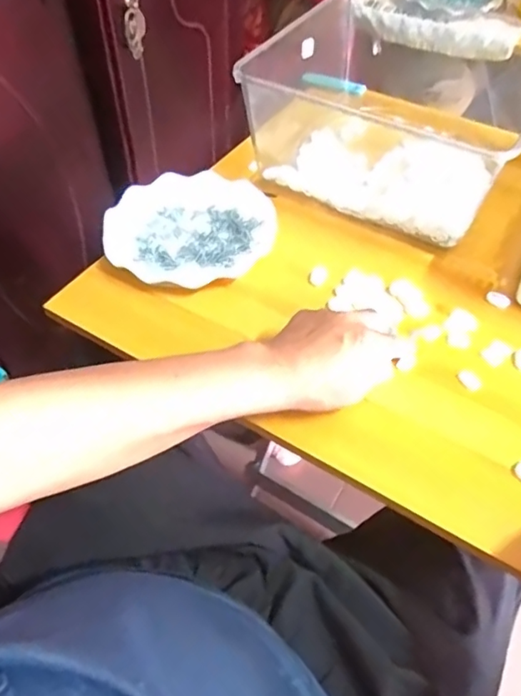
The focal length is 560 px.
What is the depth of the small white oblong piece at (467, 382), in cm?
50.6
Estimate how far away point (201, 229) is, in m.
0.611
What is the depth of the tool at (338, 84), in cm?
82.9
